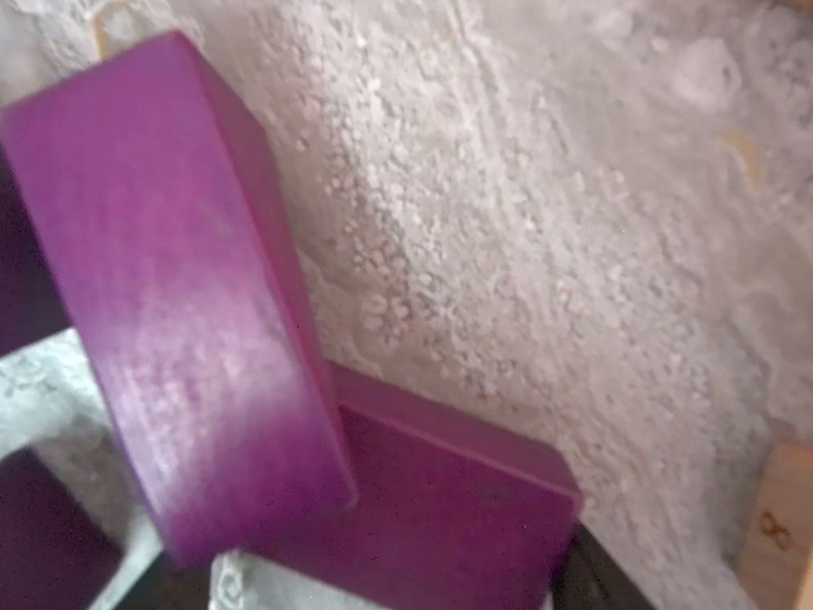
**the flat purple brick at x=436, y=522 less than 3.2 cm from the end effector fingertips
A: Yes
B: No**
A

